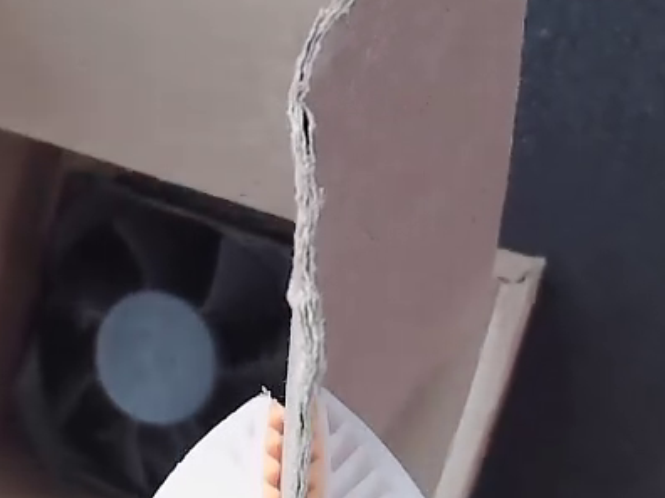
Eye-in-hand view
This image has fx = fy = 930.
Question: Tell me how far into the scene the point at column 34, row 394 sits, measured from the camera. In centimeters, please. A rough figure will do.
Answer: 29 centimeters

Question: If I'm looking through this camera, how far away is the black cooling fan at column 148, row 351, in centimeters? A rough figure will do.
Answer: 27 centimeters

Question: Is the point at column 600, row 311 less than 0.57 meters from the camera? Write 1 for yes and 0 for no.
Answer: 1

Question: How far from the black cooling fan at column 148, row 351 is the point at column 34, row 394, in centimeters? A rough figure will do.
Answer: 5 centimeters

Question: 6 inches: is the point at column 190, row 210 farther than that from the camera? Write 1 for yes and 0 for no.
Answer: 1

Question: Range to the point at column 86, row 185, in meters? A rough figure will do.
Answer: 0.29 meters

